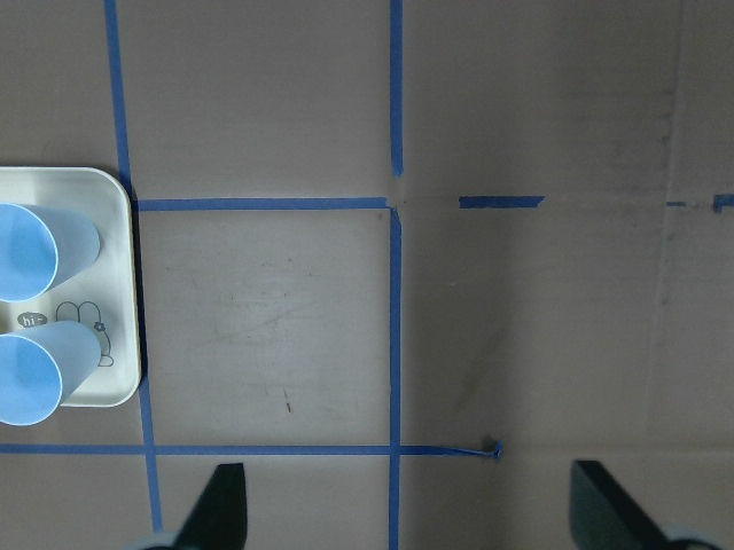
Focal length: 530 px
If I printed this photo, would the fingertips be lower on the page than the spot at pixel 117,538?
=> No.
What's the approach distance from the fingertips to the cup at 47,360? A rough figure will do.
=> 11 in.
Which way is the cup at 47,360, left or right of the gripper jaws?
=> Left.
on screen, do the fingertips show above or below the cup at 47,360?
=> Below.
